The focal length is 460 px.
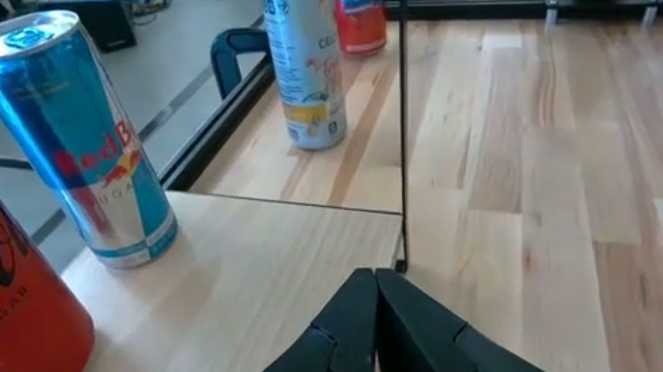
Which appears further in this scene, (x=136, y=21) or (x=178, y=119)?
(x=136, y=21)

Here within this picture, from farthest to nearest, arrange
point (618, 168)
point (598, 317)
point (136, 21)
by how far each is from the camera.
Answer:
1. point (136, 21)
2. point (618, 168)
3. point (598, 317)

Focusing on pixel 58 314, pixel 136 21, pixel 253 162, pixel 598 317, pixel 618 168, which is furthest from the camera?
pixel 136 21

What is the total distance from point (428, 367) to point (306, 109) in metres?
0.352

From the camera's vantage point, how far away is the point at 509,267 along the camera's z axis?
295 mm

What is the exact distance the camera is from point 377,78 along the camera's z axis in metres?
0.529

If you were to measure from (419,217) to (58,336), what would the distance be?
241 mm

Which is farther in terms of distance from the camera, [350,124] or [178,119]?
[178,119]

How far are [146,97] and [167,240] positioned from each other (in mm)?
2644

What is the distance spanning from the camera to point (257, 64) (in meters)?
0.553

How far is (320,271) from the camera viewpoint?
10.08 inches

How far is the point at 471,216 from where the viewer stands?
1.109 ft

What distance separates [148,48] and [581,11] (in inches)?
127.29

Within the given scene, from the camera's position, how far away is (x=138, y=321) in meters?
0.244

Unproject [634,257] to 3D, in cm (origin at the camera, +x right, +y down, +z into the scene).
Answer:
(19.5, 4.6, 28.9)

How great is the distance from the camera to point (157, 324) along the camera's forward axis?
0.241 m

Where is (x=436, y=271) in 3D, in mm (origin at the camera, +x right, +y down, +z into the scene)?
(70, 57, 301)

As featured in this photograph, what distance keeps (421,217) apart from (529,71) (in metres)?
0.258

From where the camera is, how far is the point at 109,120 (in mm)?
229

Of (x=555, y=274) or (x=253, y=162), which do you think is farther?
(x=253, y=162)

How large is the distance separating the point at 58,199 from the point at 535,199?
1.037 ft

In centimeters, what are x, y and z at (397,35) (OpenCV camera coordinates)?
(8.7, -19.8, 61.5)

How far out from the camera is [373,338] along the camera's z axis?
0.228ft
